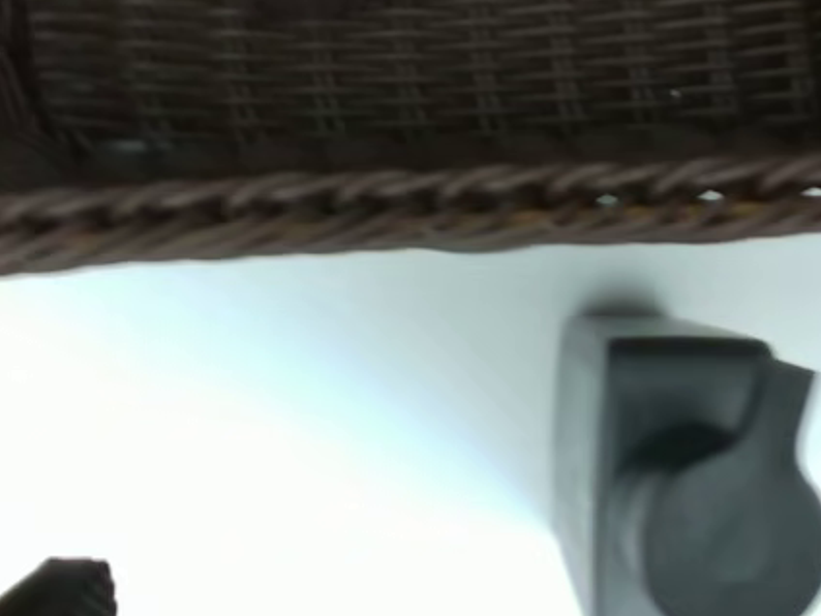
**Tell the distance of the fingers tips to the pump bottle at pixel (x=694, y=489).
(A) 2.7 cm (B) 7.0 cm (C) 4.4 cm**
B

